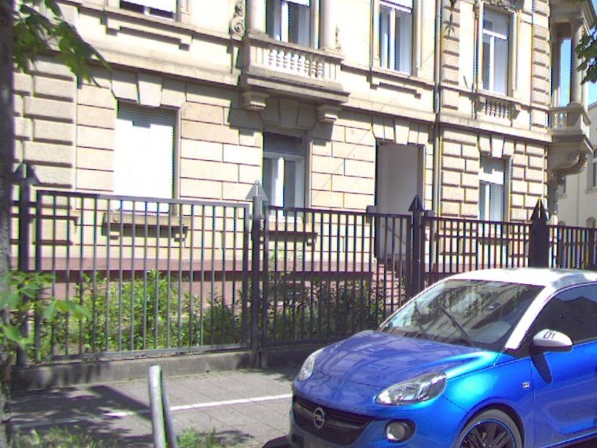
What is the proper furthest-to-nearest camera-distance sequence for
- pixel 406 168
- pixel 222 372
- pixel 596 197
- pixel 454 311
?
pixel 596 197 > pixel 406 168 > pixel 222 372 > pixel 454 311

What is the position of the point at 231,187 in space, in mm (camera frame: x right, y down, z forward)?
(-1304, -707, 15645)

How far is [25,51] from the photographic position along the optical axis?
4261 millimetres

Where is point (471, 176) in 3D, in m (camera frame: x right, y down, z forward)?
(4.49, -1.21, 18.75)

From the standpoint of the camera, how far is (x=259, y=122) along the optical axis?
15982 mm

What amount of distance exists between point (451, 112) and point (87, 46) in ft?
50.0

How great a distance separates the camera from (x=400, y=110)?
17649 millimetres

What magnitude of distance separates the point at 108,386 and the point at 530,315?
4.74m

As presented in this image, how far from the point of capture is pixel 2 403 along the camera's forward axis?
7212 mm

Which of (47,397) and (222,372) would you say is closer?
(47,397)

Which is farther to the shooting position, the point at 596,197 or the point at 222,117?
the point at 596,197

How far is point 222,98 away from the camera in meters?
15.6

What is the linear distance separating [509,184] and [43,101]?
38.2 ft

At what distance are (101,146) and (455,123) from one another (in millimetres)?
8625

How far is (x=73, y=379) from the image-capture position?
8088 mm

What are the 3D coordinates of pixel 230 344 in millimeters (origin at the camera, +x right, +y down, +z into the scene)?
(-780, 1397, 9093)

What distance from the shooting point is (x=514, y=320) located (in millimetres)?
5150

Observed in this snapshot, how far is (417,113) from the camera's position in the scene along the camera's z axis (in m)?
18.0

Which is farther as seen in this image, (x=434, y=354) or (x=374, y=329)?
(x=374, y=329)

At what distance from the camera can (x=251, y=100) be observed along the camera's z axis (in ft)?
51.1

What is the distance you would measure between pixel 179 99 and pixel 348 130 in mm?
3922

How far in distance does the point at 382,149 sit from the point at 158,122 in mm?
6777

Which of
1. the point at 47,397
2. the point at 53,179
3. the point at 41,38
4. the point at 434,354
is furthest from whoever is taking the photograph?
the point at 53,179
